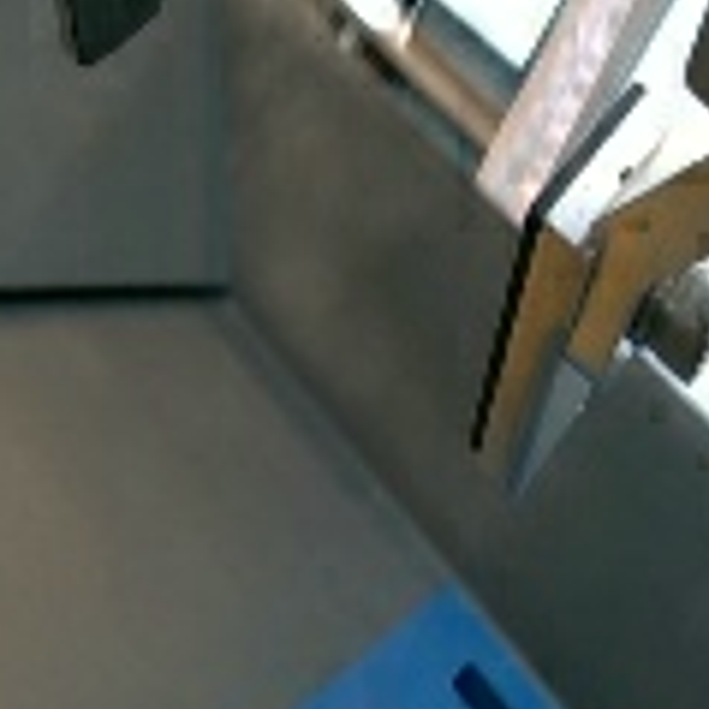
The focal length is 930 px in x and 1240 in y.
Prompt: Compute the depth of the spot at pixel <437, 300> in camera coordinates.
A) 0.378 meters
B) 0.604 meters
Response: B)

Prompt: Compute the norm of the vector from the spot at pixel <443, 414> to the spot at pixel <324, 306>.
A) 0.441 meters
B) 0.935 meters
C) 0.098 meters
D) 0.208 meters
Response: C)

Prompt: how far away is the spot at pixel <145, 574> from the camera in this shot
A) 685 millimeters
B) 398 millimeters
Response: B)

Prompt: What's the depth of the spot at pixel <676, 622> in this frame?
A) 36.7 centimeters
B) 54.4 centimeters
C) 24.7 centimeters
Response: B)

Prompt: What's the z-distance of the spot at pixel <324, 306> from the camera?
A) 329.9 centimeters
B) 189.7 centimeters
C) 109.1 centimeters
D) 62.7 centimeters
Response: D)

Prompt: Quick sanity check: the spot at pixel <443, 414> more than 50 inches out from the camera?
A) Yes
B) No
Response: B)

